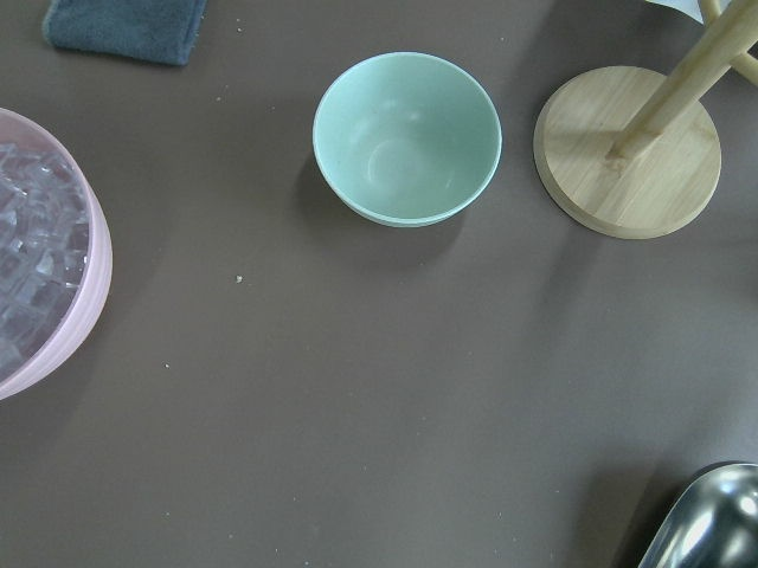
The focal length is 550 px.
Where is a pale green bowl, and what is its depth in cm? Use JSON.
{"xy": [409, 139], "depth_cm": 43.8}
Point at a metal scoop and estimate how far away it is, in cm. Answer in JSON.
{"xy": [708, 529], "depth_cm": 36.1}
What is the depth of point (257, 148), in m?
0.446
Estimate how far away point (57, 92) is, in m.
0.456
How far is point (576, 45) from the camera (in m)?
0.477
